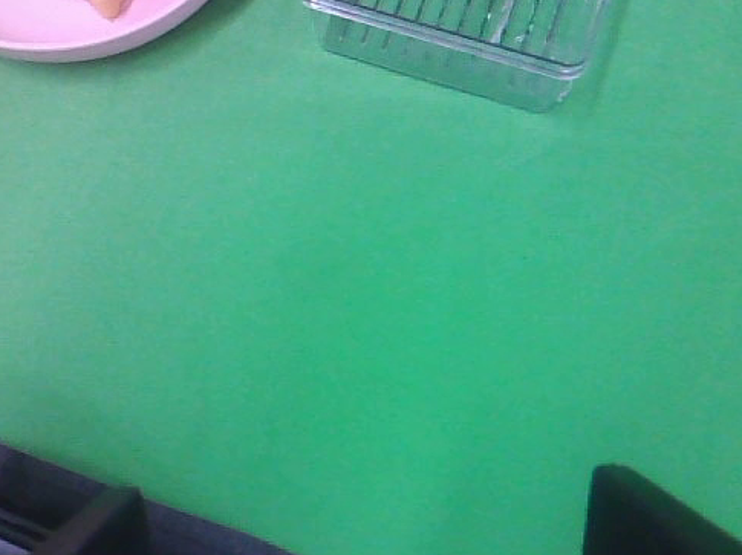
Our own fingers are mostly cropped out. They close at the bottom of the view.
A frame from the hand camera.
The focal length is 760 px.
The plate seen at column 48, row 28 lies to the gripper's left.
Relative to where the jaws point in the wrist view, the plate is 3.0 inches up.
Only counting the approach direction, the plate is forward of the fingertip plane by 12.0 inches.
